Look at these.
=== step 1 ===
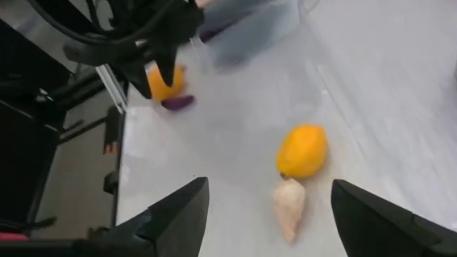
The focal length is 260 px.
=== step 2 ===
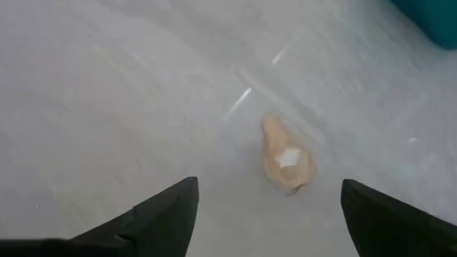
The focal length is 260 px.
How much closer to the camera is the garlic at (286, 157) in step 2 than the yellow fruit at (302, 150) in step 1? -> 0.040 metres.
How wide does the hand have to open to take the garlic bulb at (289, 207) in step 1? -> Around 0.030 metres.
